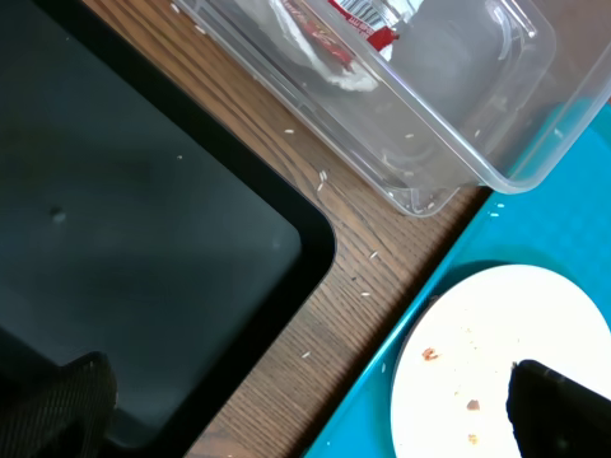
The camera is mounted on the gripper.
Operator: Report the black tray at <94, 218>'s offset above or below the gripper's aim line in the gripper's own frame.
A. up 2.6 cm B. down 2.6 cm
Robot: B.
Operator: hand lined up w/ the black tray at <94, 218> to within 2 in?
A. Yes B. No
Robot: B.
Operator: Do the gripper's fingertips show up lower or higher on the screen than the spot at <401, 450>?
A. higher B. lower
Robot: A.
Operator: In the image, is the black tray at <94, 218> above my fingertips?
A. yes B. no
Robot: A.
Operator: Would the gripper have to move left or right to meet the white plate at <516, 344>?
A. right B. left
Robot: A.
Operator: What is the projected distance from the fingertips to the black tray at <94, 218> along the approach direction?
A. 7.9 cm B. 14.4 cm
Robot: B.
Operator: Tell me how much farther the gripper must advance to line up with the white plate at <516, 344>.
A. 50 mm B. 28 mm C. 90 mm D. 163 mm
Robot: D.
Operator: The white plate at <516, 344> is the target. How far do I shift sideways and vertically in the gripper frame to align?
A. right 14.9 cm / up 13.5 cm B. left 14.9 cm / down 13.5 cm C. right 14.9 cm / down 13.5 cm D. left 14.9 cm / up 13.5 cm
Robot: C.
